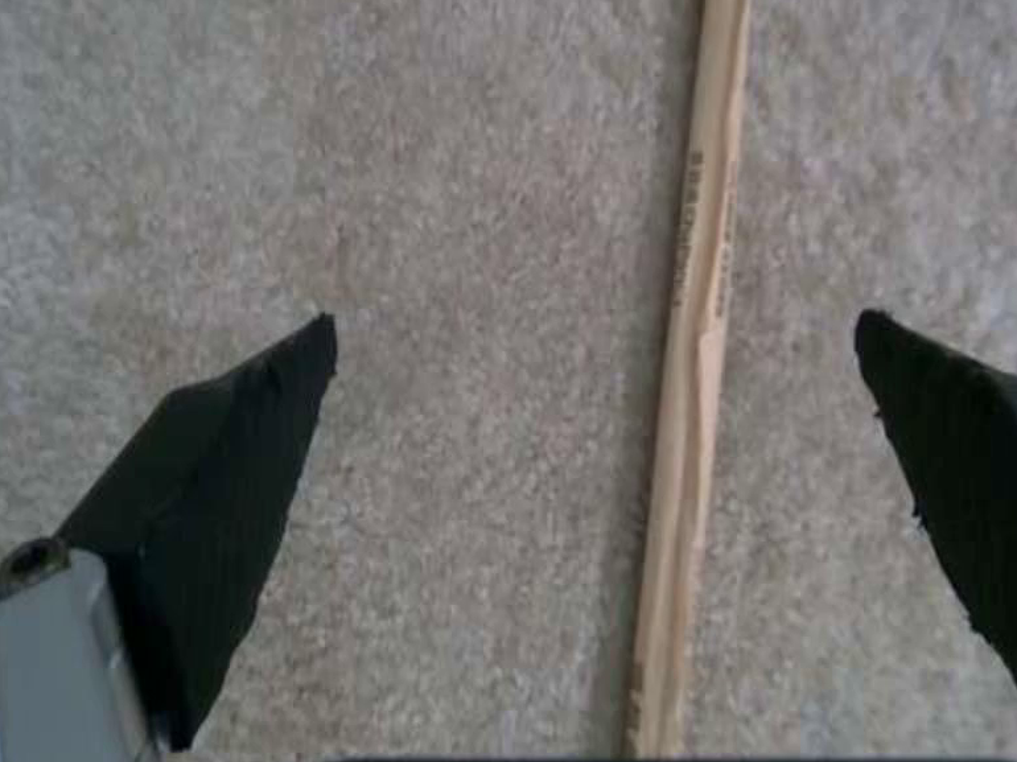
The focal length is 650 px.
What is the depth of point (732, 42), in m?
0.18
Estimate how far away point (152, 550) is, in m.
0.07
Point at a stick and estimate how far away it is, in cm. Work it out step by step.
Location: (696, 369)
Opposite edges: (671, 308), (726, 314)
Apparent span = sqrt((726 - 671)**2 + (314 - 308)**2) = 55 px
Physical span ~ 1.5 cm
Distance = focal length * physical span / apparent span = 650 * 1.5 / 55 = 17.7 cm
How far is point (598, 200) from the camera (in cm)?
18.5
